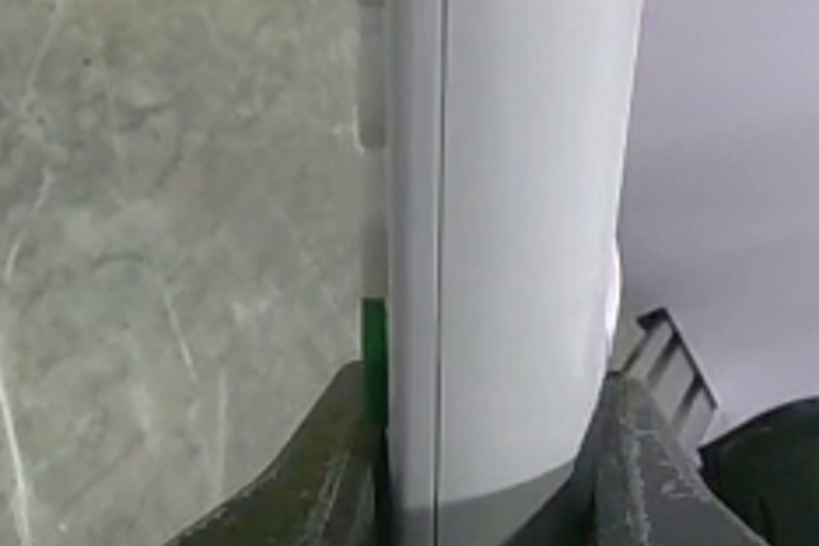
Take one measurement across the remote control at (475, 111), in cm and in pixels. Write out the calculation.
Real size ≈ 1.9 cm
Opposite edges: (364, 103), (626, 123)
Size in pixels = √((626 − 364)² + (123 − 103)²) = 263 px
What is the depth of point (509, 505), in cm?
11.3
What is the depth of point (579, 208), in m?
0.101
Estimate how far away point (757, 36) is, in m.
0.791
